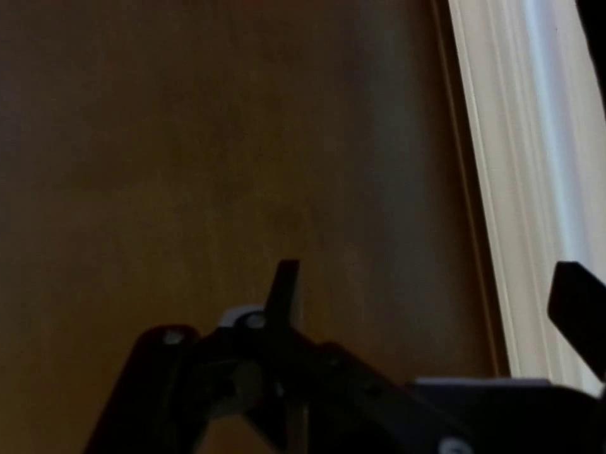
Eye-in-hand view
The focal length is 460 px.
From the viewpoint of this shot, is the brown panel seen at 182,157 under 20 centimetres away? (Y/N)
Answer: N
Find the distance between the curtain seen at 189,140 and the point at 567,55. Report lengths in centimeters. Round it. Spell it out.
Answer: curtain not visible
